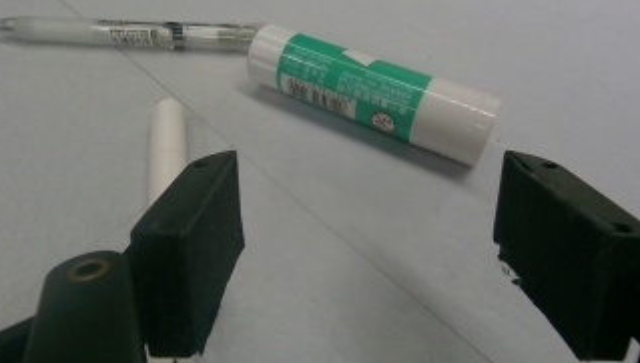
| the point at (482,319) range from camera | 12.9 cm |
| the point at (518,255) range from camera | 9.2 cm |
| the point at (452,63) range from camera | 19.6 cm |
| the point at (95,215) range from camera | 15.2 cm |
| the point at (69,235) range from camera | 14.8 cm |
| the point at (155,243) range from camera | 6.7 cm |
